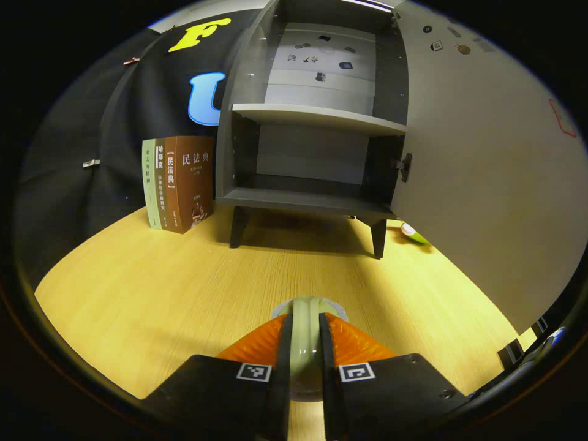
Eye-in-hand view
(1) Is pixel [222, 236] at less than 30 cm from the camera? Yes or no?
Solution: No
(2) Pixel [348, 179] is how far from the camera?
Solution: 58.7 cm
(3) From this vantage point, how far off is pixel [383, 297]?
Solution: 30.3 cm
(4) Camera distance of pixel [181, 267]?
Solution: 33.5 cm
(5) So how far is pixel [222, 236] from pixel [160, 158]?
Solution: 27.4 cm
(6) Depth to pixel [226, 275], please.
Solution: 33.8 cm
(7) does pixel [333, 279] exceed 80 cm in distance from the camera
Yes or no?
Solution: No
(8) the depth at pixel [160, 158]?
Solution: 37.1 cm
